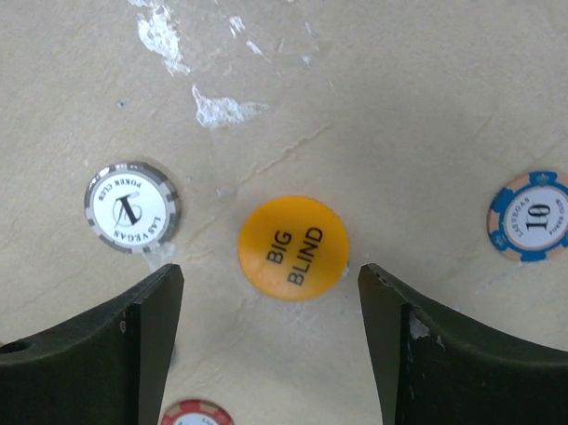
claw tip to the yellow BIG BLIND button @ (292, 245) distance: 3.0 cm.
